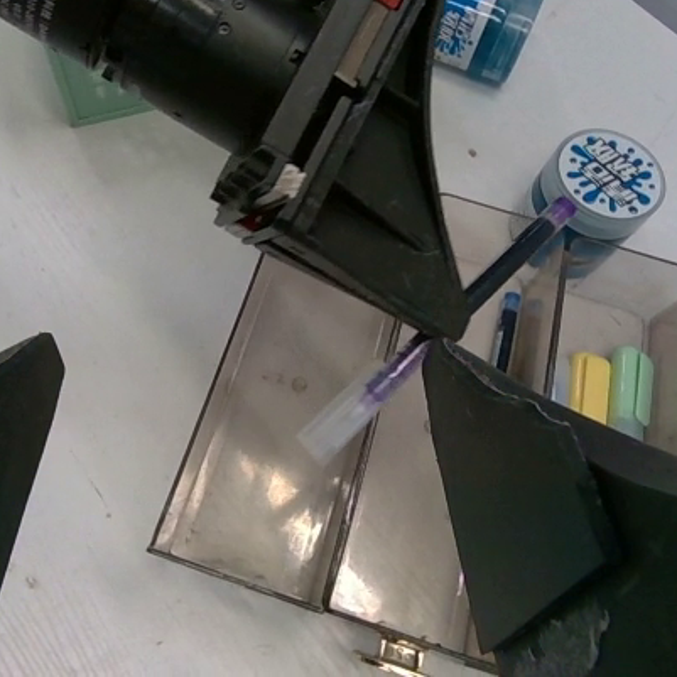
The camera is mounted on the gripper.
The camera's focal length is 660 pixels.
<question>If this image were shown on a transparent display and viewed from its back, is the putty jar to the left or right of the blue packet at (483, 19)?</question>
<answer>Left.</answer>
<question>Suppose the frame were flipped horizontally; would the blue packet at (483, 19) then be rightward of the putty jar?</question>
<answer>Yes.</answer>
